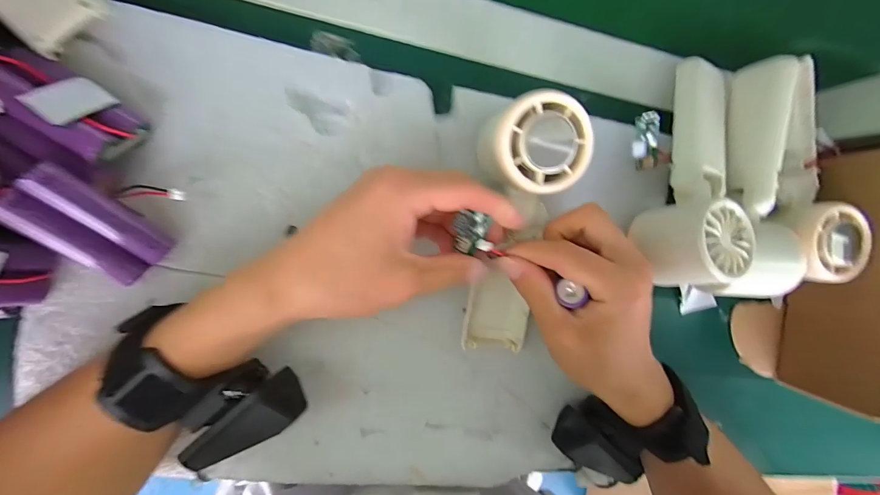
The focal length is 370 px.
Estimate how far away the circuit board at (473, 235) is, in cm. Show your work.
Opposite edges: (472, 210), (472, 255)
True size ≈ 2.7 cm
Size in pixels = 255 - 210 = 45 px
Depth = focal length * true size / size in pixels = 370 * 2.7 / 45 = 22.2 cm
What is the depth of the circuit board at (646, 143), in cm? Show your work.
Opposite edges: (646, 111), (646, 168)
True size ≈ 4.0 cm
Size in pixels = 168 - 111 = 57 px
Depth = focal length * true size / size in pixels = 370 * 4.0 / 57 = 26.0 cm
